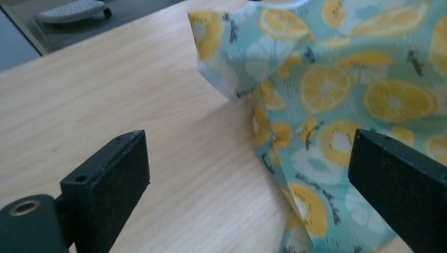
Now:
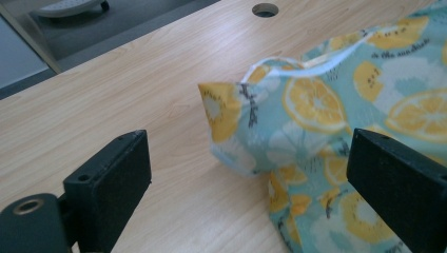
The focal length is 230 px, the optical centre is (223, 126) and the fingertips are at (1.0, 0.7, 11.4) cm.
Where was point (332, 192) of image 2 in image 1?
[310, 124]
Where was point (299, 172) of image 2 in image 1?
[278, 96]
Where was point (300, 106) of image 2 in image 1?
[272, 24]
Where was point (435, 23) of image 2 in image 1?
out of view
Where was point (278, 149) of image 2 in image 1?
[255, 59]
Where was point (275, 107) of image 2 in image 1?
[252, 26]
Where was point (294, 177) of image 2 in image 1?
[273, 102]
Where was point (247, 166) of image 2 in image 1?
[230, 84]
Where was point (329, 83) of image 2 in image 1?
[300, 16]
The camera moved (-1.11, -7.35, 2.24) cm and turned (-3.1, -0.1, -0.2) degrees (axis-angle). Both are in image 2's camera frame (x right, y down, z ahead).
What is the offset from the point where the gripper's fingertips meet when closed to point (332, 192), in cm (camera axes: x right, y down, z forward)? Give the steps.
In image 1: (310, 124)
Lens distortion: small
Without the rotation = (310, 124) rotated by (3.1, 0.1, 0.2) degrees = (311, 112)
Disparity in y = 112 − 192 = -80 px
Pixels from centre = 112 − 126 = -14 px
Depth = (focal length × move down − pixels from centre × move ahead) ÷ disparity = (230 × (-7.35) − (-14) × 2.24) ÷ (-80) = (-1690.5 − (-31.36)) ÷ (-80) = -1659.14 ÷ (-80) = 20.7 cm
Right of the camera = (x − centre x) × depth ÷ focal length = (332 − 223) × 20.7 ÷ 230 = 9.8 cm
Down from the camera = (y − centre y) × depth ÷ focal length = (192 − 126) × 20.7 ÷ 230 = 5.9 cm
From the fingertips = (right, down, depth) − fingertips = (9.8, 5.9, 20.7) − (1.0, 0.7, 11.4) = (8.8, 5.2, 9.3) cm
Is that point where the fingertips would close? no
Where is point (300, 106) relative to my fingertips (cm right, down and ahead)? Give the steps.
In image 1: (272, 24)
Lens distortion: small
Without the rotation = (272, 24) rotated by (3.1, 0.1, 0.2) degrees = (274, 9)
Disparity in y = 9 − 106 = -97 px
Pixels from centre = 9 − 126 = -117 px
Depth = (focal length × move down − pixels from centre × move ahead) ÷ disparity = (230 × (-7.35) − (-117) × 2.24) ÷ (-97) = (-1690.5 − (-262.08)) ÷ (-97) = -1428.42 ÷ (-97) = 14.7 cm
Right of the camera = (x − centre x) × depth ÷ focal length = (300 − 223) × 14.7 ÷ 230 = 4.9 cm
Down from the camera = (y − centre y) × depth ÷ focal length = (106 − 126) × 14.7 ÷ 230 = -1.3 cm
From the fingertips = (right, down, depth) − fingertips = (4.9, -1.3, 14.7) − (1.0, 0.7, 11.4) = (3.9, -2.0, 3.3) cm
Is that point where the fingertips would close? no
